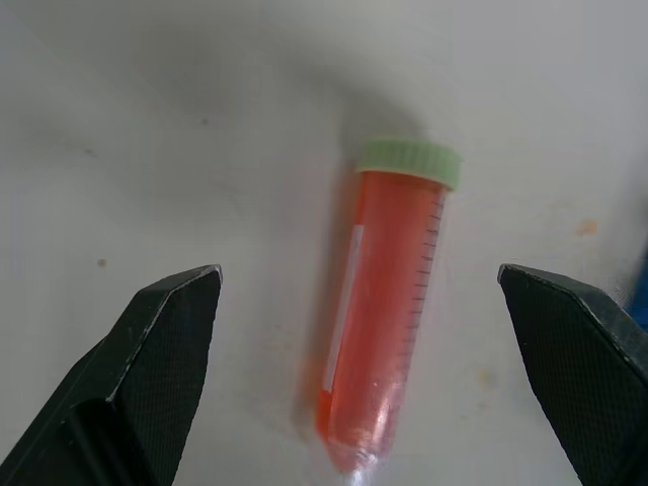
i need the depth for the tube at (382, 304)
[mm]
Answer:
136 mm
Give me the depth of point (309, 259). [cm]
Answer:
14.6 cm
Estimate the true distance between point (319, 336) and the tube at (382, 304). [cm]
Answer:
2.8 cm
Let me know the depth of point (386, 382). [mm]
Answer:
138 mm
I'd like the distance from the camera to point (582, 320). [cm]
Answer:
6.9 cm
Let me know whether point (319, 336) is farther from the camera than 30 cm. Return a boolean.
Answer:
false
